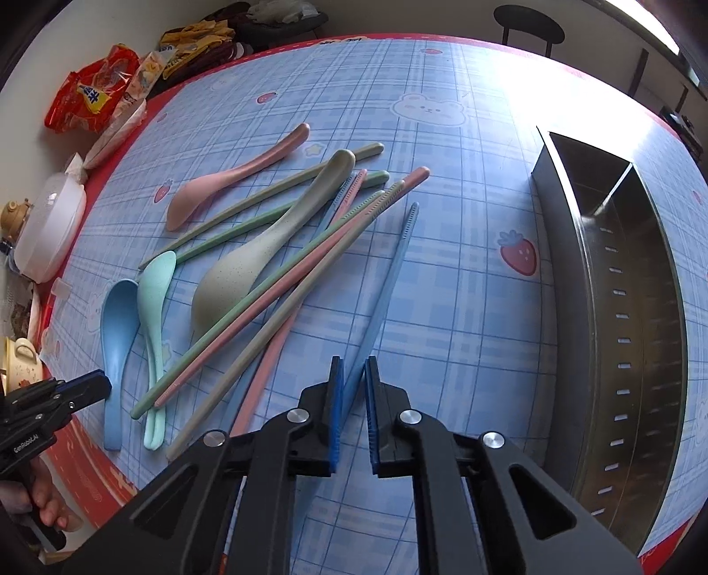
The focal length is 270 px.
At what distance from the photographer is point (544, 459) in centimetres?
9.6

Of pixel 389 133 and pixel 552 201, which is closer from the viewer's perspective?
pixel 552 201

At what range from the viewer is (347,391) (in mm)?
125

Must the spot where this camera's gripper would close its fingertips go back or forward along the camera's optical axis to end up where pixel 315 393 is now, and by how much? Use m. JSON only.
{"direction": "back", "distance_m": 0.035}

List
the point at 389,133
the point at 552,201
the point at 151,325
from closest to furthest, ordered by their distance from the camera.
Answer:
the point at 552,201, the point at 151,325, the point at 389,133

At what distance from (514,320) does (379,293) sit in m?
0.075

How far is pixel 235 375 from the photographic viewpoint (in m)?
0.130

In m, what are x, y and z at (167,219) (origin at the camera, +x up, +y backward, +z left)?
(0.065, -0.192, 0.162)

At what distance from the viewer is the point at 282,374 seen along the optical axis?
13.8 cm

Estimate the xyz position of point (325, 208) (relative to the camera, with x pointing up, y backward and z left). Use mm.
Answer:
(54, -167, 17)

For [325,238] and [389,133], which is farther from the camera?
[389,133]

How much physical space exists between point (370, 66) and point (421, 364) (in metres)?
0.324

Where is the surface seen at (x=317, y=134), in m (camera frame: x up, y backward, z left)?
(0.134, -0.199, 0.030)

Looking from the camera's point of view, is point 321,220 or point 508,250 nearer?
point 508,250

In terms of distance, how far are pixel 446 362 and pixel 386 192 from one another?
94 mm

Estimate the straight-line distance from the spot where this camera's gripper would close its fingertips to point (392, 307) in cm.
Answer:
3.7

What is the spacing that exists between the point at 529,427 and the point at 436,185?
15.3 centimetres

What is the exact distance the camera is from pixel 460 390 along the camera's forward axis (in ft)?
0.391

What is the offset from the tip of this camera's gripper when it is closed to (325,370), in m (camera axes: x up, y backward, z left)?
(-0.003, -0.005, 0.015)

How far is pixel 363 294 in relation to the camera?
0.145 metres

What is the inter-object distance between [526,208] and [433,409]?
0.136 meters

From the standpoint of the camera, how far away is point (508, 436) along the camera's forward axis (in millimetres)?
106

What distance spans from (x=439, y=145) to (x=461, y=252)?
0.092 meters

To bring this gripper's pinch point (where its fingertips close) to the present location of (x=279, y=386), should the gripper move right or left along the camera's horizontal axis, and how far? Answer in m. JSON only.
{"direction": "left", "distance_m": 0.040}

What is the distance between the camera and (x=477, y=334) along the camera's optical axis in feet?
0.416

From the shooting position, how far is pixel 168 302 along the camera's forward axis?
0.170 m

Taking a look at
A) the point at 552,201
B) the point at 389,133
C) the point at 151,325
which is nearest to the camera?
the point at 552,201
